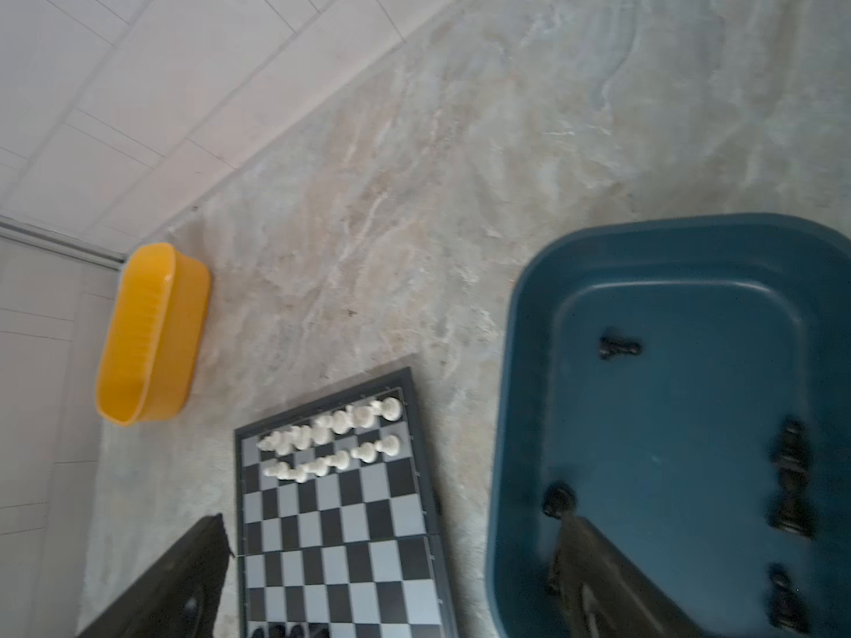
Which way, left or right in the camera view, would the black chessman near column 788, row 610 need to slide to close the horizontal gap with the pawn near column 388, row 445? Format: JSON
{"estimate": "left"}
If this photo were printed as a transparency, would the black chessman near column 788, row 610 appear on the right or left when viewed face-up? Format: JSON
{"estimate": "right"}
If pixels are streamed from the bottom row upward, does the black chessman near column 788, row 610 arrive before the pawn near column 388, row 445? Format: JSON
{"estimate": "yes"}
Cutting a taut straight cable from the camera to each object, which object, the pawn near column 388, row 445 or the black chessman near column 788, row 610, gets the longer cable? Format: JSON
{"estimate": "the pawn"}
